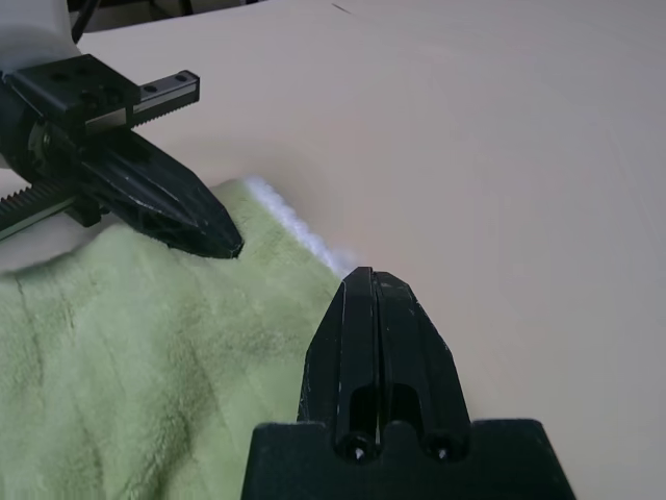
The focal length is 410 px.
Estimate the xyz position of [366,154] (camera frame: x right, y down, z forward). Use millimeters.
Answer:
(24, -61, 255)

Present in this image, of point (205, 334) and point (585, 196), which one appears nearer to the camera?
point (205, 334)

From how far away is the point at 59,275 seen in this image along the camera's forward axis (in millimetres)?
183

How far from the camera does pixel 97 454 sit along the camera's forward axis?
12.6 cm

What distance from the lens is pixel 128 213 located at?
184 millimetres

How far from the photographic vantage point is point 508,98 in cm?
30.5

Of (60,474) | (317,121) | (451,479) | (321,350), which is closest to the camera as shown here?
(451,479)

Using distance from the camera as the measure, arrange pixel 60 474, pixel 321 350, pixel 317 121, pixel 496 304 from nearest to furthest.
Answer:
pixel 321 350 → pixel 60 474 → pixel 496 304 → pixel 317 121

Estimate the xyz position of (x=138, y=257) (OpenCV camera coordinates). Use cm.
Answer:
(-8.7, 0.2, 18.6)

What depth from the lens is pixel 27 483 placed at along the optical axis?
0.406 feet

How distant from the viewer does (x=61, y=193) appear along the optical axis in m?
0.18

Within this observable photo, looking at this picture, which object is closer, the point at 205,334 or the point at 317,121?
the point at 205,334

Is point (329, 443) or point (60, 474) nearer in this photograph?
point (329, 443)

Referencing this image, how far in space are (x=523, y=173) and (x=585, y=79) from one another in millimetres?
162

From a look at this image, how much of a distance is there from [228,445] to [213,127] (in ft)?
0.72

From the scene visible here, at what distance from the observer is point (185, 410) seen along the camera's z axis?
0.13m

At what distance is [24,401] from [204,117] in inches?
8.53

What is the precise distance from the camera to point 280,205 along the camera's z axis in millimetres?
215

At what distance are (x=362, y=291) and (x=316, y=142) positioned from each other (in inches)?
7.28

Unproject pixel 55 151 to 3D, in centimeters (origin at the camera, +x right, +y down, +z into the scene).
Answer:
(-12.1, -4.5, 17.9)

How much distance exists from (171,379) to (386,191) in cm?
14.6

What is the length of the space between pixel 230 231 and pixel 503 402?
0.13 meters

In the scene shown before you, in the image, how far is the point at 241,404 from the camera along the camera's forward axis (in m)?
0.14
